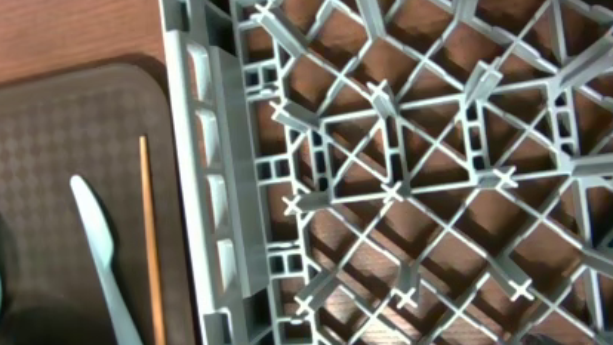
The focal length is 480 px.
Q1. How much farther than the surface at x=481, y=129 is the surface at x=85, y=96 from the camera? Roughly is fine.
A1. 3 inches

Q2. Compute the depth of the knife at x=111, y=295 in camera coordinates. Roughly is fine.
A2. 15 inches

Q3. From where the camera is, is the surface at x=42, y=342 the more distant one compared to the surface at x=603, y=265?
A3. yes

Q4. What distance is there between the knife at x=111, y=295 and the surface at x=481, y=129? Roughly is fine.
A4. 12 inches

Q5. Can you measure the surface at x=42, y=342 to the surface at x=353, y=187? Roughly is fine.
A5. 12 inches

